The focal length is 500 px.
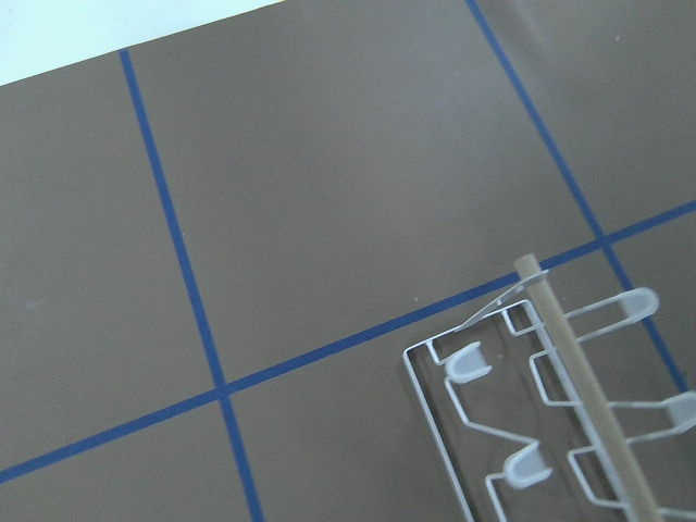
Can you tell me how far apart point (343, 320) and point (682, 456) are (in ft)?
1.090

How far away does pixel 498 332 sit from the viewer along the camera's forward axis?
0.484m

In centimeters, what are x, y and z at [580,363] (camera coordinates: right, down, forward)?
(14.0, 6.1, 30.5)

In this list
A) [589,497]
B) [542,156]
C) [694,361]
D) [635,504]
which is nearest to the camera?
[635,504]

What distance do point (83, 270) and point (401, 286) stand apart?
313 mm

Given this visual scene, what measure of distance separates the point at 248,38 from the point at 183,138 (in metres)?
0.145

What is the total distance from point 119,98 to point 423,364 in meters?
0.431

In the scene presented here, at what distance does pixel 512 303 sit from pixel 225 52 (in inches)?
16.43

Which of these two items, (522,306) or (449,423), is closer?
(449,423)

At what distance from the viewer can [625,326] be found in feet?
1.609

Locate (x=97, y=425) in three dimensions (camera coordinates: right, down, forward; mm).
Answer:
(-224, 146, 451)

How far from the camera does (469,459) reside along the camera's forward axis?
44.9 cm

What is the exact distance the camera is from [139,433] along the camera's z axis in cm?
45.0

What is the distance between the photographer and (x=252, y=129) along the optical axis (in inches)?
21.47

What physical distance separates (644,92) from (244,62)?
1.494 feet

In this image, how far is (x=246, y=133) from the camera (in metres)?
0.544

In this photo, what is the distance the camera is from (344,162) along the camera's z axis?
0.536 m

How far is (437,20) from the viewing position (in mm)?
594

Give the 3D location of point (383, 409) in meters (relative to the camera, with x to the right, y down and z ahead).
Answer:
(0.032, 0.134, 0.461)

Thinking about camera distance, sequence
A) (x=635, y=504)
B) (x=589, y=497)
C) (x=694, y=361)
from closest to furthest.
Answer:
1. (x=635, y=504)
2. (x=589, y=497)
3. (x=694, y=361)

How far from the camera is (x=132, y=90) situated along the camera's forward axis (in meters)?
0.556

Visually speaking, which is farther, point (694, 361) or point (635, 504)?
point (694, 361)
